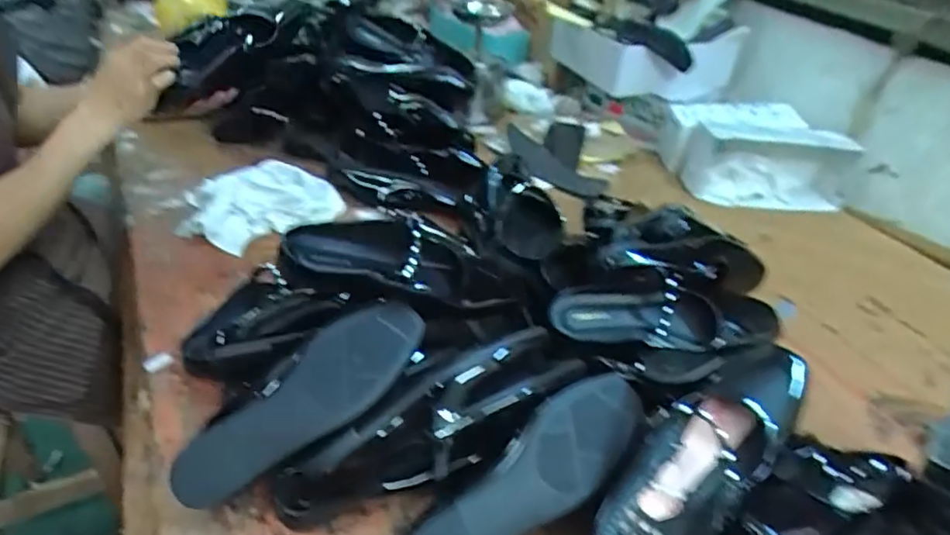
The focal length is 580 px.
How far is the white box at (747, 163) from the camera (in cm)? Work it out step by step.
Edge pixels: (657, 140), (863, 153)
Actual span ≈ 39.7 cm
Span in the image = √((863 − 657)² + (153 − 140)²) = 206 px
Depth = focal length × actual span / span in the image = 580 × 39.7 / 206 = 111.8 cm
